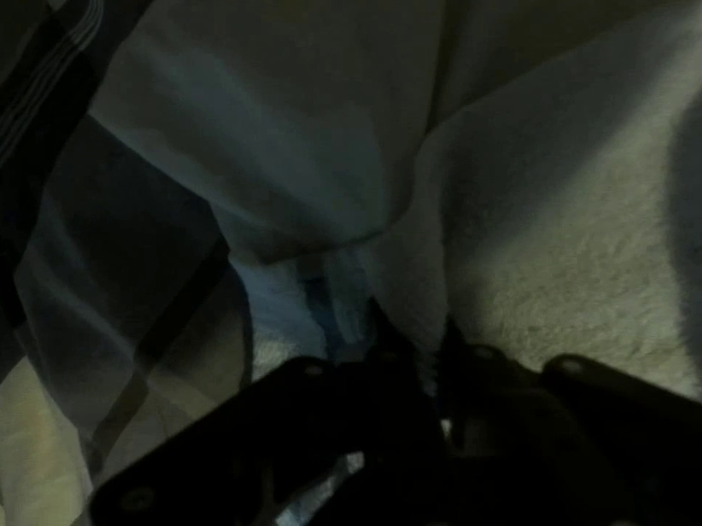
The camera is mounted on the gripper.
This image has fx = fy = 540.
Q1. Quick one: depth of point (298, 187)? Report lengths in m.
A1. 0.155 m.

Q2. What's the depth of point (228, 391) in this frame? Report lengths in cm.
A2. 20.0 cm.

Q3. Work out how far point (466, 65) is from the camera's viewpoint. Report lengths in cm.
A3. 16.1 cm.

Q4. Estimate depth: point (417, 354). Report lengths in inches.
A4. 5.8 in.

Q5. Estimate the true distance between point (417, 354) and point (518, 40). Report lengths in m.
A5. 0.096 m.

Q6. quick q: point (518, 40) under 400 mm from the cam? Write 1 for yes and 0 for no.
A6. 1

